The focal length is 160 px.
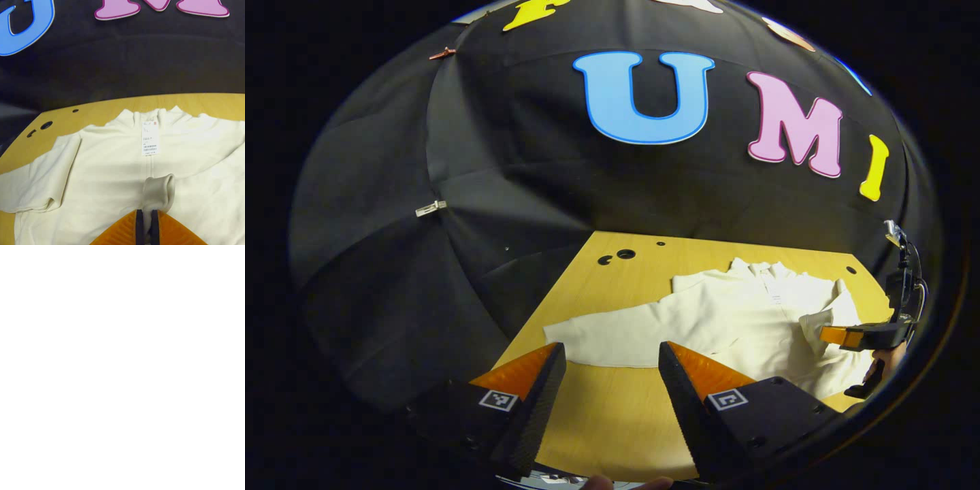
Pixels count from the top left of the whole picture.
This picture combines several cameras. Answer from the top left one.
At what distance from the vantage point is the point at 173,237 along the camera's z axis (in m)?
0.07

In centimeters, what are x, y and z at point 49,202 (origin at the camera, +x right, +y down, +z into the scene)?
(-13.7, 15.2, 21.9)

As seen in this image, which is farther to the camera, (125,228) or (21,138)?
(21,138)

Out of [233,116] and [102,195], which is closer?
[102,195]

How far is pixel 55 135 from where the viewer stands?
450mm

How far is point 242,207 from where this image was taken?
127 mm

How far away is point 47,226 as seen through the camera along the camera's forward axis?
0.18m

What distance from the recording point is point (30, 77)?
476 millimetres

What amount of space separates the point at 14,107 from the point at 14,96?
5.2cm

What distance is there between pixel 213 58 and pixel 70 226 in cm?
58.8

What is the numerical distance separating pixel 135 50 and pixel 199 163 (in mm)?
377

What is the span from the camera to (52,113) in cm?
62.5

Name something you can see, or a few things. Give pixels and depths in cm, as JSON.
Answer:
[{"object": "sleeve cuff", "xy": [159, 192], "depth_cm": 14.2}]

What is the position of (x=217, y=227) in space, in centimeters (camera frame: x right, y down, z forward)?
(11.8, 14.8, 12.7)

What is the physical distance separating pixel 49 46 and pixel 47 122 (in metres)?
0.32

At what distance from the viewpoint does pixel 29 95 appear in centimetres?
54.2

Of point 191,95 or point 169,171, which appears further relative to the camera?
point 191,95

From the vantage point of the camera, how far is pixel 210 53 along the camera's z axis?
1.238 feet
